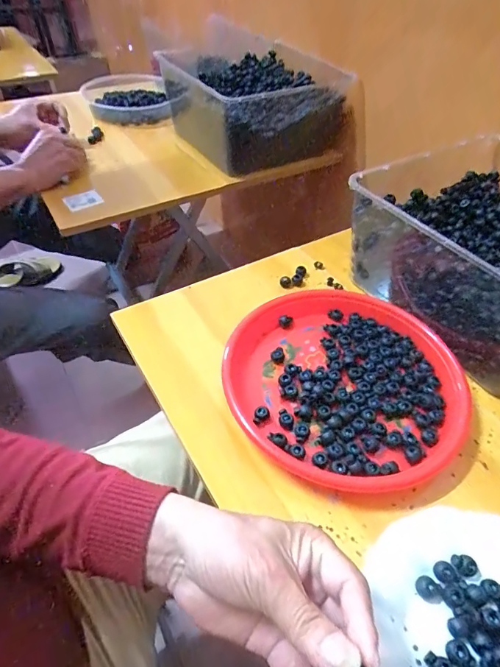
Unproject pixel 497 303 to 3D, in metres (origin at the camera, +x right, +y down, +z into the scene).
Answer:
(0.252, -0.030, 0.418)

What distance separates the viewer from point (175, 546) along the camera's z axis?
0.264 meters

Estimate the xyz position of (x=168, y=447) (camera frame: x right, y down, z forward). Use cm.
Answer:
(-8.8, 12.2, 44.1)

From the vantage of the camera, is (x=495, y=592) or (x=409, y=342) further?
(x=409, y=342)

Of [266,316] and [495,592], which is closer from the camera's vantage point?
[495,592]

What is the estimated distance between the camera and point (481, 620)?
0.293m

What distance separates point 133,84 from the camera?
41.65 inches

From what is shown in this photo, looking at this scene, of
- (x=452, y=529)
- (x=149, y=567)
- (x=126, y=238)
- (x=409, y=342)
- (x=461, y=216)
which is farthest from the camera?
(x=126, y=238)

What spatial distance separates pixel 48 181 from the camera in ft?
2.421

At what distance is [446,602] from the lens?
0.313m

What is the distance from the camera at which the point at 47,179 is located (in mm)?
737

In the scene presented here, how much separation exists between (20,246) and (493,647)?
1.380m

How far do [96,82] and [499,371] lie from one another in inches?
44.90

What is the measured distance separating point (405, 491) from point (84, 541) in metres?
0.278

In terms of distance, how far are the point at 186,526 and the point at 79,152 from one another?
2.345 feet

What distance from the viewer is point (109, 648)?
1.094 ft

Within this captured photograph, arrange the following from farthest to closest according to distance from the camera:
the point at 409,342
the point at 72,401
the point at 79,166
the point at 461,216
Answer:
the point at 72,401 → the point at 79,166 → the point at 461,216 → the point at 409,342

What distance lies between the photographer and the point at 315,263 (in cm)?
60.4

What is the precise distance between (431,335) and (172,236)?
889mm

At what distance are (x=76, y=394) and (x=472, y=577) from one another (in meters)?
0.954

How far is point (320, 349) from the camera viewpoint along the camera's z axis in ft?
1.596

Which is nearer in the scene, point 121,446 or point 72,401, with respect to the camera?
point 121,446

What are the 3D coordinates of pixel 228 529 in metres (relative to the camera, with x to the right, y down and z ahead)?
(-0.014, 0.123, 0.257)
